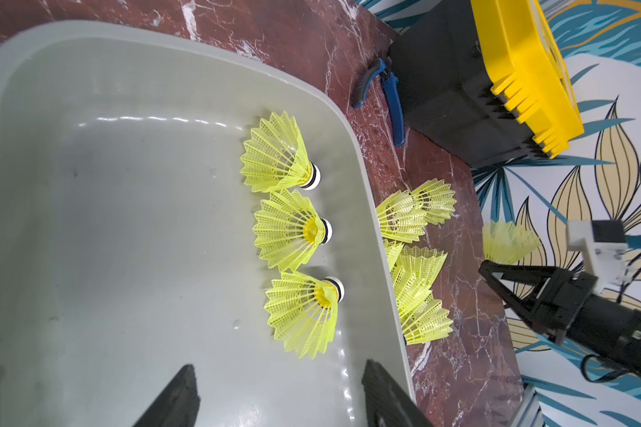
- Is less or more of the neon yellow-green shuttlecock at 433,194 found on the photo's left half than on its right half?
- less
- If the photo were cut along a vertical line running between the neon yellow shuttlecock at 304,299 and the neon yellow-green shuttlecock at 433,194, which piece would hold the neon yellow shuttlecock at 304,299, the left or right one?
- left
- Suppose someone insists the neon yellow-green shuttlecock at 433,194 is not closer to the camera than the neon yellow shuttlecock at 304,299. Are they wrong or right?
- right
